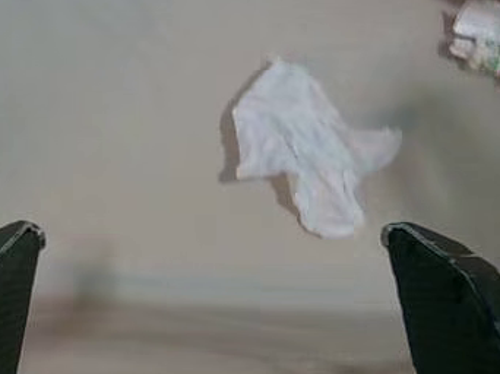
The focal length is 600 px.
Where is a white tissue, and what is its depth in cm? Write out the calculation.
Pixel: (291, 132)
Edge pixels: (237, 104), (358, 183)
Size in the image = √((358 - 237)² + (183 - 104)²) = 145 px
Actual size ≈ 7.9 cm
Depth = focal length · actual size / size in the image = 600 · 7.9 / 145 = 32.7 cm
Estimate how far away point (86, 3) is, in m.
0.367
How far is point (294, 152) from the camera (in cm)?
32.8
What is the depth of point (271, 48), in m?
0.351
